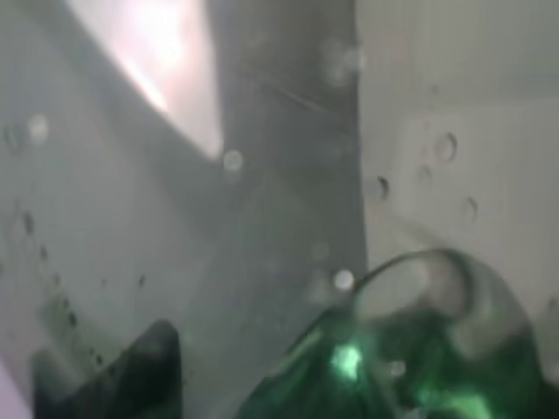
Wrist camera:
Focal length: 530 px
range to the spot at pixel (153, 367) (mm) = 100
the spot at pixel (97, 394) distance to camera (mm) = 90
